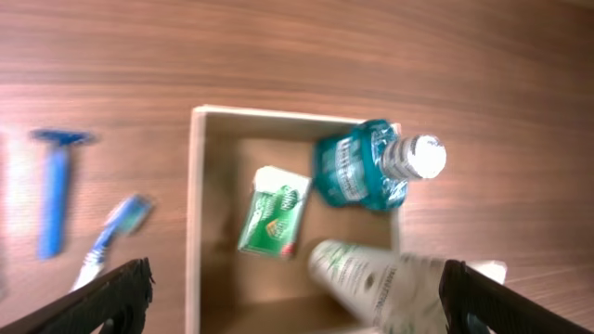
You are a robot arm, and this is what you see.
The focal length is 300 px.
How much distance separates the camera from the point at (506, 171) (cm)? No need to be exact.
around 49 centimetres
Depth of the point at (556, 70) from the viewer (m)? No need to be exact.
around 0.57 metres
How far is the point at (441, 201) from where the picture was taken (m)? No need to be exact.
around 0.44 metres
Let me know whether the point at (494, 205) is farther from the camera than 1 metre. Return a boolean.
false
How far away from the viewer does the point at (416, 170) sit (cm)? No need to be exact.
around 21 centimetres
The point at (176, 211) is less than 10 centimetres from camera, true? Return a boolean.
false
